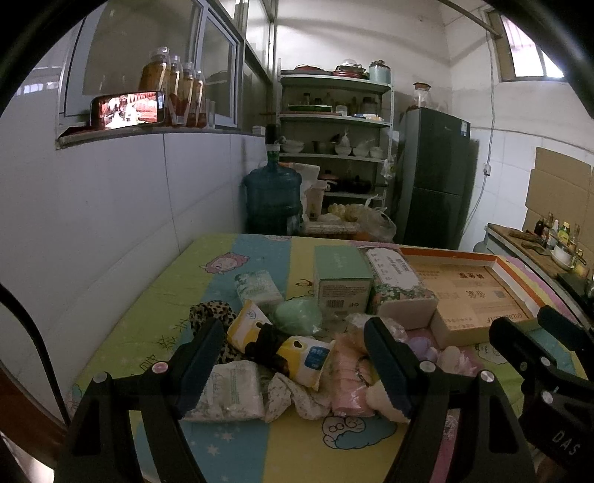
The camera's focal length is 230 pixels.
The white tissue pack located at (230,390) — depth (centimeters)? From the viewpoint of this photo, the white tissue pack located at (230,390) is 16.4 cm away.
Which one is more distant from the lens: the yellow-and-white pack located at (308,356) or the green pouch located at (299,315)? Of the yellow-and-white pack located at (308,356) and the green pouch located at (299,315), the more distant from the viewpoint is the green pouch.
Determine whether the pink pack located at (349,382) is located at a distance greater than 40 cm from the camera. No
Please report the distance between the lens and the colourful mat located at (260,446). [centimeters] The distance from the camera to the colourful mat located at (260,446) is 14.6 cm.
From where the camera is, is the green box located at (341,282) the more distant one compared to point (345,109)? No
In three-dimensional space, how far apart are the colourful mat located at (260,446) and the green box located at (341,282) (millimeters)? As the crow flies, the colourful mat located at (260,446) to the green box located at (341,282) is 196 mm.
